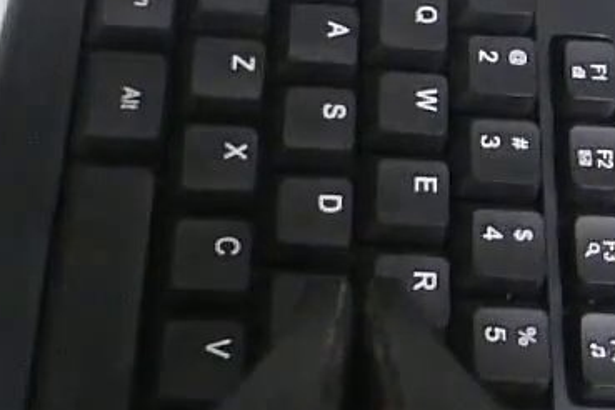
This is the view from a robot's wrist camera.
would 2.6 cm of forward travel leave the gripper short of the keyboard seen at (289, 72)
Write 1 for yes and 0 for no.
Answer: 1
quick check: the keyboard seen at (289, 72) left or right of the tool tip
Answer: left
